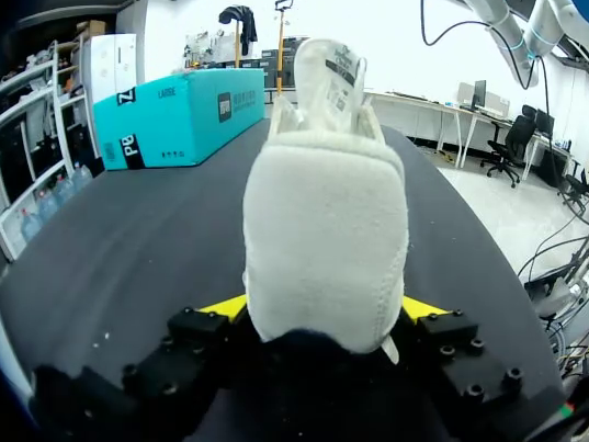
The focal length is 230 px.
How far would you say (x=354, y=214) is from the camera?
0.052 meters

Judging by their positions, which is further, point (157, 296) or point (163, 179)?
point (163, 179)

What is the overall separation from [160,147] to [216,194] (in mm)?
179

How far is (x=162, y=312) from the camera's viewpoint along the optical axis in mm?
141

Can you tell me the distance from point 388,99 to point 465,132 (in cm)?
130.0

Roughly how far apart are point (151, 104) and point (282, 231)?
385mm

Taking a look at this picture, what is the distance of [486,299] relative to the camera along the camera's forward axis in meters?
0.131

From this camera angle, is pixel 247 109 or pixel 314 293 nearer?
pixel 314 293

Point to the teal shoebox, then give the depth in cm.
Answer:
(179, 111), 29.9 cm

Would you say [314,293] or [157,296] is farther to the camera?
[157,296]

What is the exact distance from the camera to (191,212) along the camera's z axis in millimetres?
246

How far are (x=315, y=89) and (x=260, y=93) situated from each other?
592 millimetres

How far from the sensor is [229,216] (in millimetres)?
237

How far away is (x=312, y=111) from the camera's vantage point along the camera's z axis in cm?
9.3

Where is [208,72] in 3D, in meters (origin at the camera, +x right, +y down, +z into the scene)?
(-0.154, -0.248, 0.316)

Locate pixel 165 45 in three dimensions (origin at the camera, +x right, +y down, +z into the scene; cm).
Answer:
(-211.1, -263.4, 235.6)

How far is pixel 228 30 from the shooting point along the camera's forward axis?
2307mm

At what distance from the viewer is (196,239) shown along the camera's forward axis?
0.680 ft
